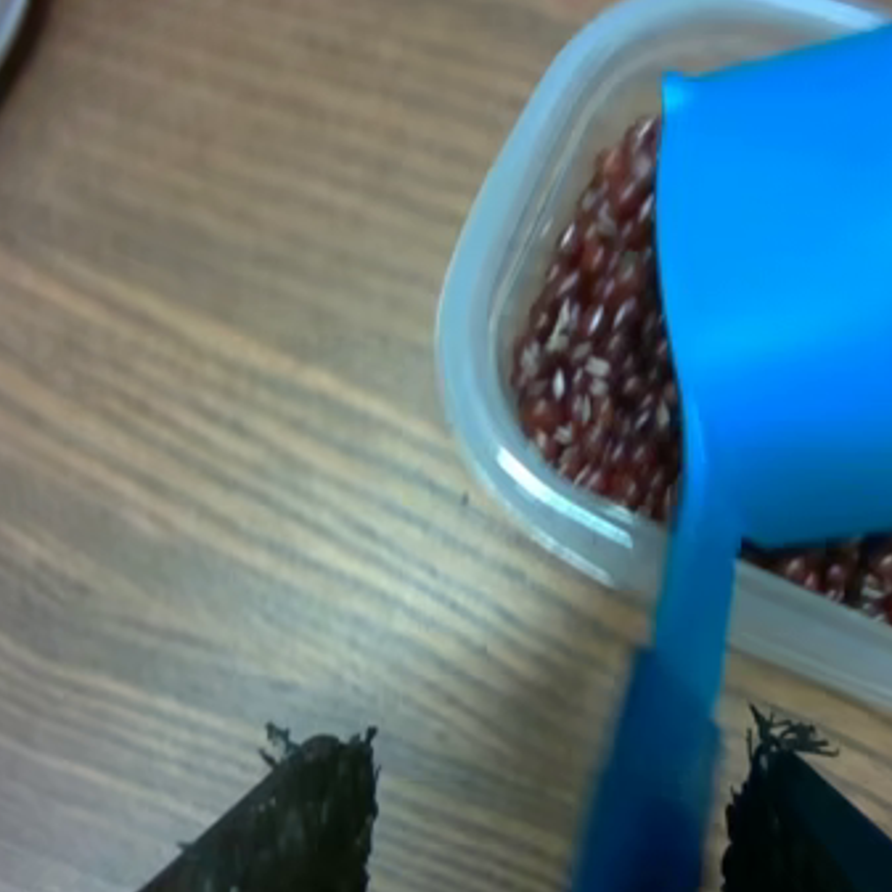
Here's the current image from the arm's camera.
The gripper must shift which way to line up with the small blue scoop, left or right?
Right.
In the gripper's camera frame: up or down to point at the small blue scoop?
Up.
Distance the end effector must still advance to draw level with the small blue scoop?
6 centimeters.
